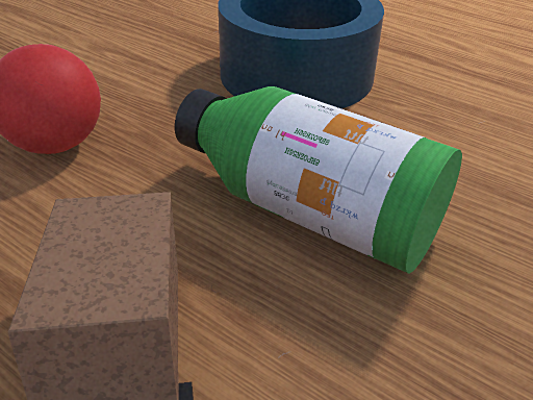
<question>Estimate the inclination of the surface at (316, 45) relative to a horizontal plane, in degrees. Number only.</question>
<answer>89</answer>
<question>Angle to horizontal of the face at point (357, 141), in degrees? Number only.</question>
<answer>17</answer>
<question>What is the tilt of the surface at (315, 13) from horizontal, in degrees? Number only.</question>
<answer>90</answer>
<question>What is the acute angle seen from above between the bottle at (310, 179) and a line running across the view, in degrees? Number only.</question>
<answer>34</answer>
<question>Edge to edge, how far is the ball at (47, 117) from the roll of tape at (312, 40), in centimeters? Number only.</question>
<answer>8</answer>
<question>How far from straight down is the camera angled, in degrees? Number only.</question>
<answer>51</answer>
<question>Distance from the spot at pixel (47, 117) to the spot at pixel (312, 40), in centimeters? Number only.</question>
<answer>15</answer>
